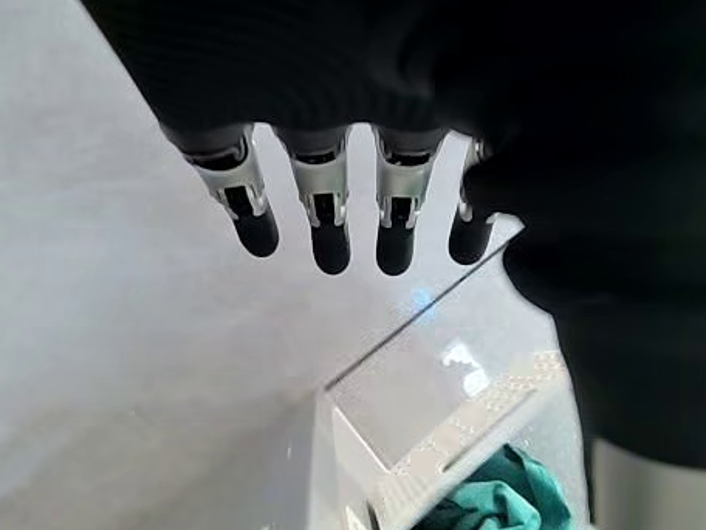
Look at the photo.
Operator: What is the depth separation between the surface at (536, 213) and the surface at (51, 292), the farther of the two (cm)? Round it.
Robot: 62 centimeters farther.
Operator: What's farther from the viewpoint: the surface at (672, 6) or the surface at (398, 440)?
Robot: Looks like the surface at (398, 440).
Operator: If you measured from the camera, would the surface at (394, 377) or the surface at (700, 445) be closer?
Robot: The surface at (700, 445).
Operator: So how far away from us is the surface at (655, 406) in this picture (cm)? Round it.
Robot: I'd estimate 6 centimeters.
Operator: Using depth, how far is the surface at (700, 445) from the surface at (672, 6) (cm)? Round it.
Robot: The distance is about 5 centimeters.
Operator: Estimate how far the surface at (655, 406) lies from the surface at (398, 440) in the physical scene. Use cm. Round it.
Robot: About 73 centimeters.
